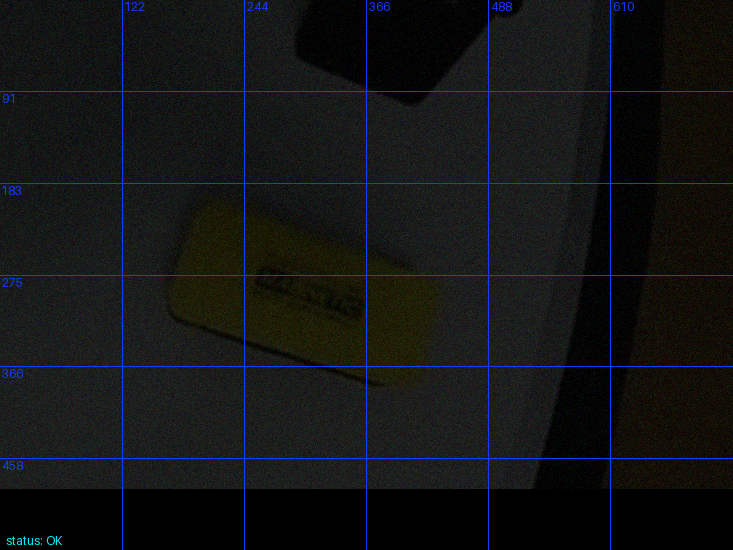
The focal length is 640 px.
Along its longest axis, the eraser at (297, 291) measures 11.1cm.
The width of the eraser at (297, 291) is 4.9cm.
